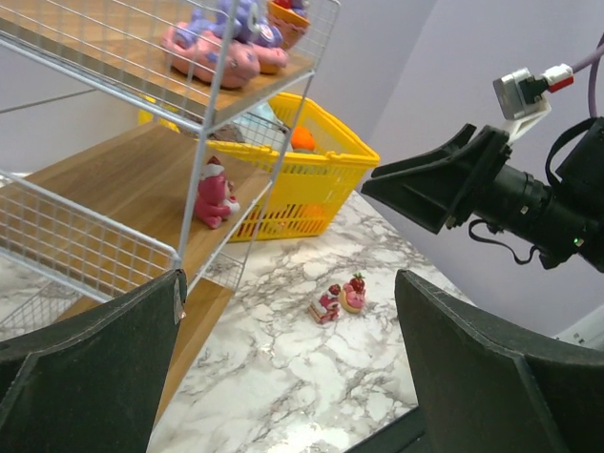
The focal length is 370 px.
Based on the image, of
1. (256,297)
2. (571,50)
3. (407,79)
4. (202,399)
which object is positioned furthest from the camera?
(407,79)

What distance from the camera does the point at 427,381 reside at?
4.31 inches

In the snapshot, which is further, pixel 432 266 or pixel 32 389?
pixel 432 266

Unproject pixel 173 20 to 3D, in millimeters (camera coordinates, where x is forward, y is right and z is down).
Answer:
(357, -123, -197)

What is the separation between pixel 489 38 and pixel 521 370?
107.9cm

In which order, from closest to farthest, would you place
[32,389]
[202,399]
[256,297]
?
[32,389] → [202,399] → [256,297]

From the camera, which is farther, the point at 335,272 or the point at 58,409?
the point at 335,272

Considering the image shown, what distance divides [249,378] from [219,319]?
11.5cm

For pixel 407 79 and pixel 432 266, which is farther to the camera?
pixel 407 79

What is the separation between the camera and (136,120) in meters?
0.793

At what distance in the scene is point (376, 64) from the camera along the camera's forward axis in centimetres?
105.2

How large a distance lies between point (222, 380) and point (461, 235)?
74.3 cm

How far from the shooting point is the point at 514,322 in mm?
908

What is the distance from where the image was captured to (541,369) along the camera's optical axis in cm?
5.7

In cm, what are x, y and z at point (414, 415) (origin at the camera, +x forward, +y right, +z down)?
(60.6, 18.6, 31.2)

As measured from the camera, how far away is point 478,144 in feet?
1.006

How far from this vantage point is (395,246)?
1030 millimetres

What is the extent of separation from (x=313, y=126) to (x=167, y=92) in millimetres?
780

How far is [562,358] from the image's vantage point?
60 mm

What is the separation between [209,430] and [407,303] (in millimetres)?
443

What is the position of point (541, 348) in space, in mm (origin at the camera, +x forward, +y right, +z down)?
(70, 46, 23)

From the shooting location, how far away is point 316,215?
2.801ft

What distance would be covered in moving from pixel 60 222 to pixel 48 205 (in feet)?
0.180
